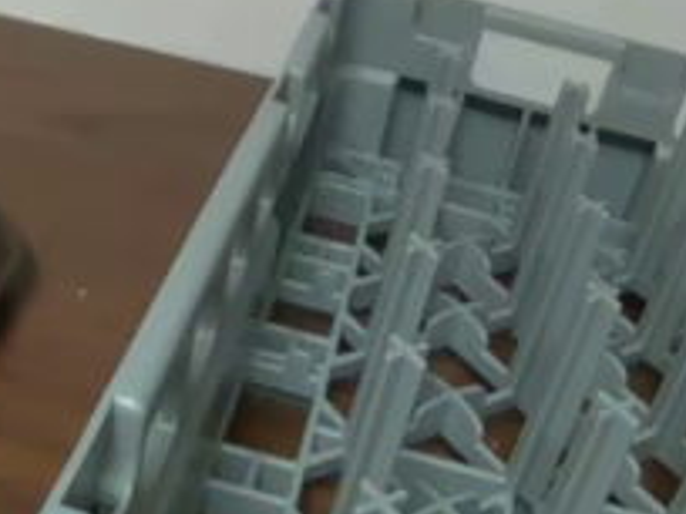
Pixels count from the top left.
Which is farther out, the spot at 482,307 or the spot at 593,451?
the spot at 482,307

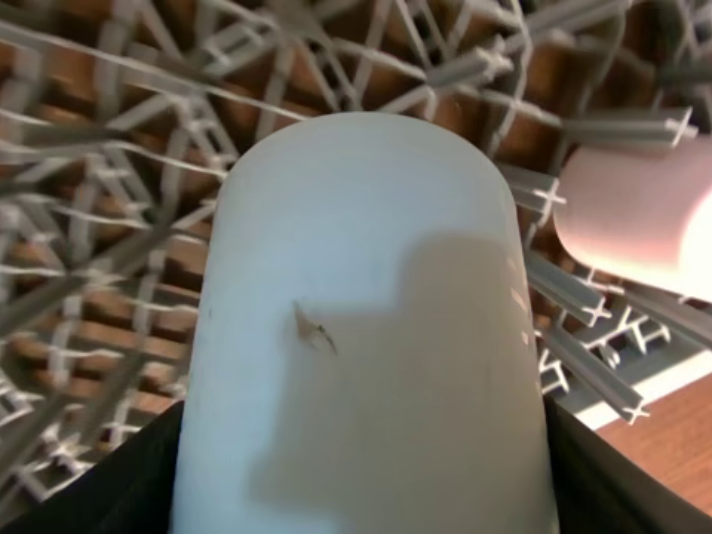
Which is farther out, the spot at 540,106 or the spot at 410,275?
the spot at 540,106

